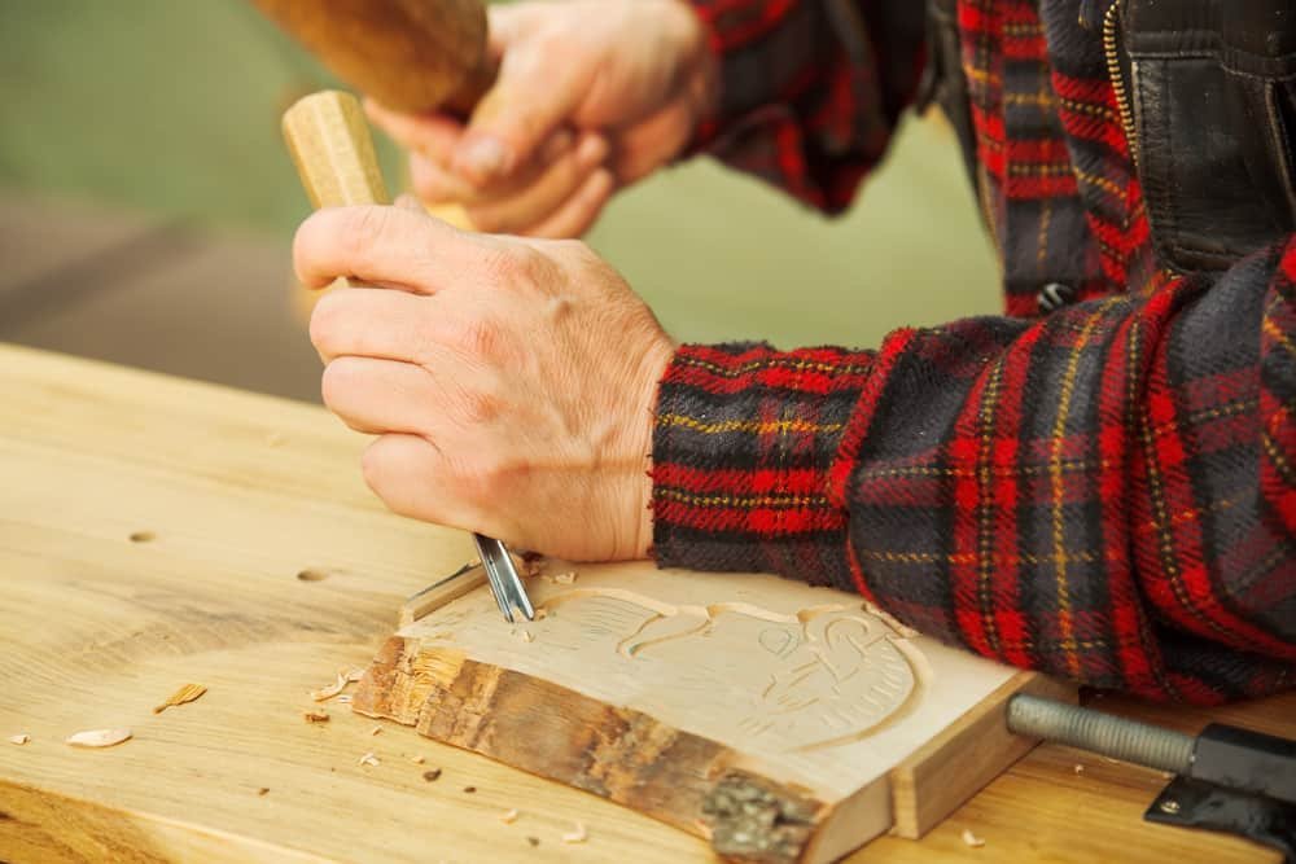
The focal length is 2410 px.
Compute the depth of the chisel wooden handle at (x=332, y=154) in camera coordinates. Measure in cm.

82.2 cm

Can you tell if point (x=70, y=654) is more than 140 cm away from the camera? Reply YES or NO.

NO

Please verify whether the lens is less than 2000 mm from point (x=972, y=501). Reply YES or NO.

YES

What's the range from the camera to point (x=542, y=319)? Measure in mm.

778 mm

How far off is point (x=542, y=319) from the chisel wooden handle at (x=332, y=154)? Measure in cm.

10.4 cm

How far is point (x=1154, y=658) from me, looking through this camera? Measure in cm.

71.1 cm

